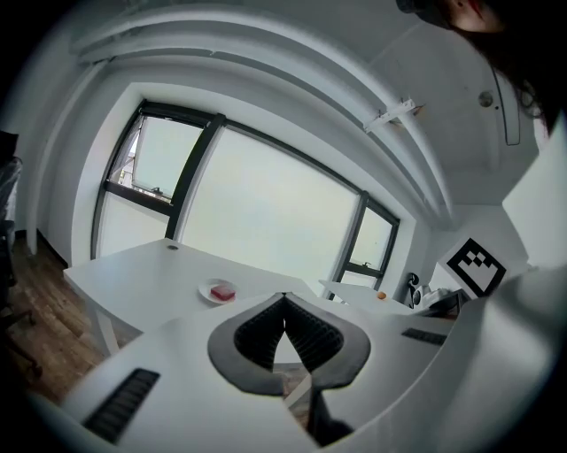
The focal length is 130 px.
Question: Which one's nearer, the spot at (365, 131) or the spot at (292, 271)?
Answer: The spot at (365, 131)

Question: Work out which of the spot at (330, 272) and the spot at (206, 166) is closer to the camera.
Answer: The spot at (206, 166)

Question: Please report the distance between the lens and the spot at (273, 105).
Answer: 66.1 cm

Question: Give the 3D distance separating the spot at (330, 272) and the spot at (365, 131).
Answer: 98.5 cm

